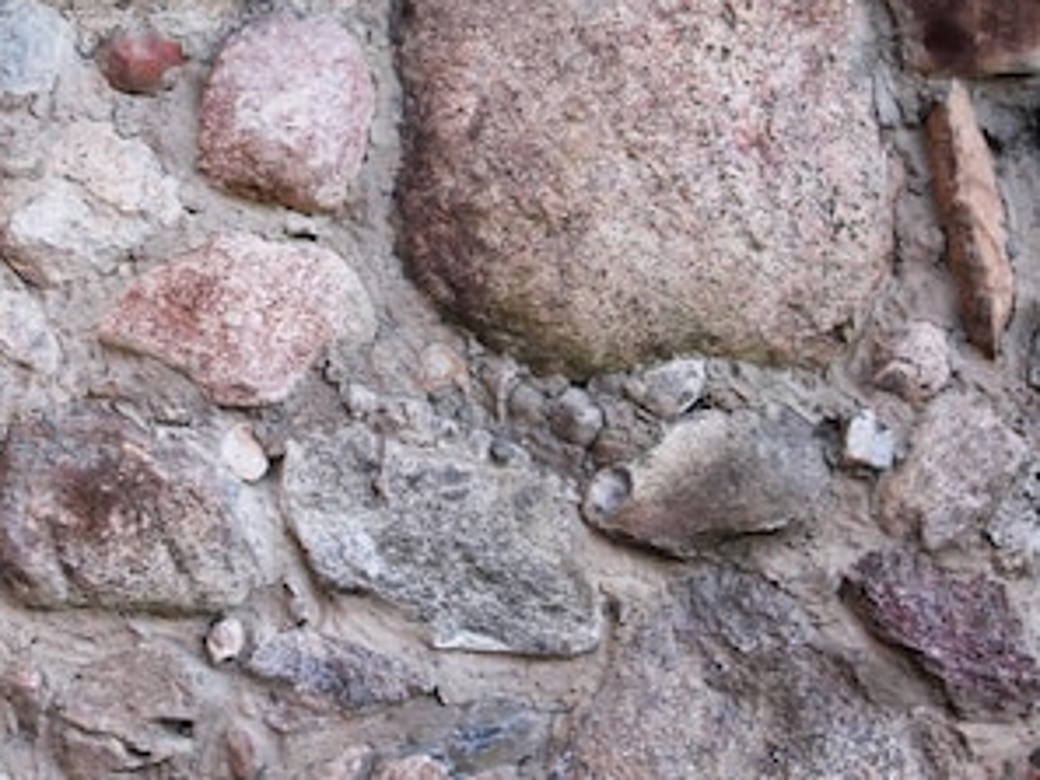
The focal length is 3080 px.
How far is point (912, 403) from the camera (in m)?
2.175
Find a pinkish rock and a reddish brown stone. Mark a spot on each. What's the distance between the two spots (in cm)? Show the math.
Pinkish rock: at (656, 61), depth ≈ 217.5 cm
Reddish brown stone: at (243, 316), depth ≈ 220.5 cm
Gap in the image plane ≈ 34.4 cm
Depth gap = 220.5 - 217.5 = 3.0 cm
Total distance = √(gap in the image plane² + depth gap²) = √(34.4² + 3.0²) = 34.5 cm
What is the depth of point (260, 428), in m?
2.216
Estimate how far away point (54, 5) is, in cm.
222.9
